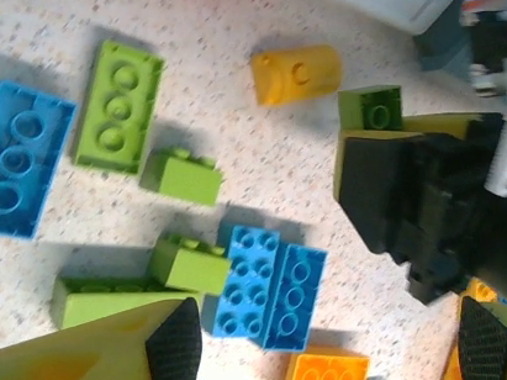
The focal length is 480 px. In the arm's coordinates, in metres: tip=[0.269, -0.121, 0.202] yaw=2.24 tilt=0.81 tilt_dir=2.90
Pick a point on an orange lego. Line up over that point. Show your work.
Orange lego: pixel (326, 378)
Spot straight below the gripper: (91, 213)
Gap right in the image ≈ 0.139 m
Gap up in the image ≈ -0.120 m
Image right, in the arm's axes = (cos(yaw), sin(yaw)) = (cos(2.24), sin(2.24)) = (-0.620, 0.784)
Image up, in the arm's axes = (-sin(yaw), cos(yaw)) = (-0.784, -0.620)
Move = gap right × image right + gap up × image up = 0.139 × (-0.620, 0.784) + (-0.120) × (-0.784, -0.620) = (0.008, 0.183) m
New position = tip + move = (0.269, -0.121) + (0.008, 0.183) = (0.277, 0.062) m
Distance to move = √(0.008² + 0.183²) = 0.183 m
Lined up before moving (within 0.02 m)? 0.183 ≥ 0.02, so no
